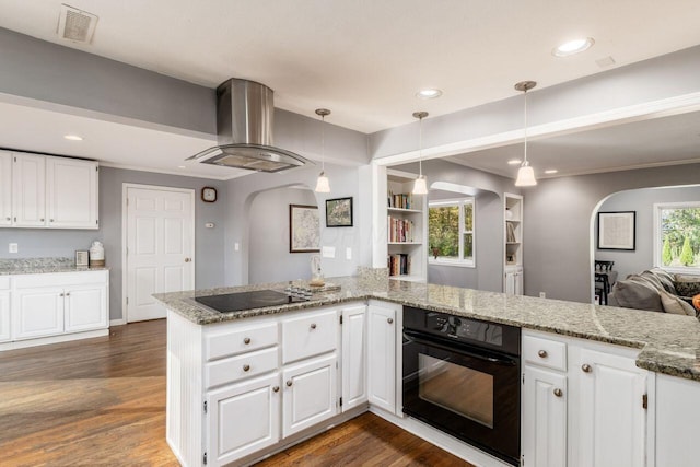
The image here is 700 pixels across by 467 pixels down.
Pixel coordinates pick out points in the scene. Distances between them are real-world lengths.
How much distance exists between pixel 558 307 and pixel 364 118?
6.86 feet

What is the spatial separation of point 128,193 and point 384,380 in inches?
184

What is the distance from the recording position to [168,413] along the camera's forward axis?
2.22 m

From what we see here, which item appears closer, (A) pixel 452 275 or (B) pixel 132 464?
(B) pixel 132 464

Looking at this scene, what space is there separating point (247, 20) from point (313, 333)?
1.78 m

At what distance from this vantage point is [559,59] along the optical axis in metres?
2.08

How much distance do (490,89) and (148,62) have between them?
222 centimetres

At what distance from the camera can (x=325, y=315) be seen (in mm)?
2383

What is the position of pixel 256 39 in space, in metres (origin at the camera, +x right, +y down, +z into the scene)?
(-0.49, -1.02, 1.88)

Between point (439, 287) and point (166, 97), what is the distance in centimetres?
243

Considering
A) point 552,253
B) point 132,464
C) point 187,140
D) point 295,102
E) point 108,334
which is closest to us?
point 132,464

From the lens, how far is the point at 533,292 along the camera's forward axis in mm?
6391

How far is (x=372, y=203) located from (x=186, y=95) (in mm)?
1860

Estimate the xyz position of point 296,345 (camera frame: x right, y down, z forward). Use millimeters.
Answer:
(-328, 690, 2221)

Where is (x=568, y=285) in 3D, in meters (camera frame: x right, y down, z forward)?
(3.65, 0.88, 6.00)

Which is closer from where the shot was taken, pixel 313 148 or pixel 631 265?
pixel 313 148

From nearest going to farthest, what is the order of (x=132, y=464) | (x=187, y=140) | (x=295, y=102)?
(x=132, y=464) → (x=295, y=102) → (x=187, y=140)

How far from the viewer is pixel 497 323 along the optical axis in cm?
191

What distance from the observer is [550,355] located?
174 centimetres

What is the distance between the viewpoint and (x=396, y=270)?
4.25m

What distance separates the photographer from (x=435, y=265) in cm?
703

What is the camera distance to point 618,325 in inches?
68.6

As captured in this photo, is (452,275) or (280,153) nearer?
(280,153)
